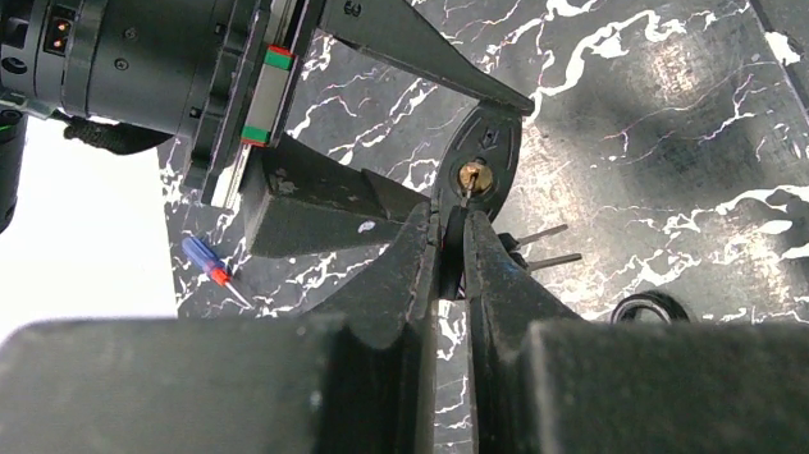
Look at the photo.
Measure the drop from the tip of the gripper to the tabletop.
21.0cm.
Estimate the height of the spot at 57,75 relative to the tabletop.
27.6cm.
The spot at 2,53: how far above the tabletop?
28.8cm.
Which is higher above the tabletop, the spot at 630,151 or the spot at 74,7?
The spot at 74,7.
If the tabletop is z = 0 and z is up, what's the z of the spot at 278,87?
23.5cm.
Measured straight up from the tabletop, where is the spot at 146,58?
25.8cm.
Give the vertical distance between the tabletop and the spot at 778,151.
0.0cm.
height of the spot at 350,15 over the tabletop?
22.3cm.
